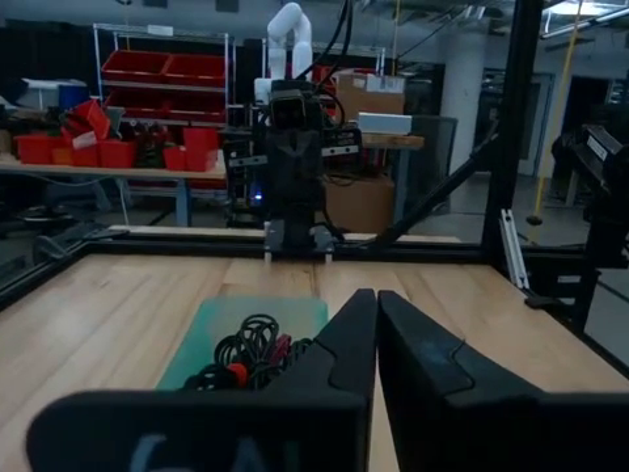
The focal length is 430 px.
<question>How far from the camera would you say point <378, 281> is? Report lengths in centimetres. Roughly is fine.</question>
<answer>About 69 centimetres.</answer>
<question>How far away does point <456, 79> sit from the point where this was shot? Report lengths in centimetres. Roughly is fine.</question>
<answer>Maybe 434 centimetres.</answer>
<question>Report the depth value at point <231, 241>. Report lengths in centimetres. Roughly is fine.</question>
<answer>Point <231, 241> sits about 82 centimetres away.</answer>
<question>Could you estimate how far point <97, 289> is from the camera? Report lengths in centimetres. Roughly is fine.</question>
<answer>63 centimetres or so.</answer>
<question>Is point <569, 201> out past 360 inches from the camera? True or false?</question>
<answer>False</answer>
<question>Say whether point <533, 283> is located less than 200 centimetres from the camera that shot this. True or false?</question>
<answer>True</answer>
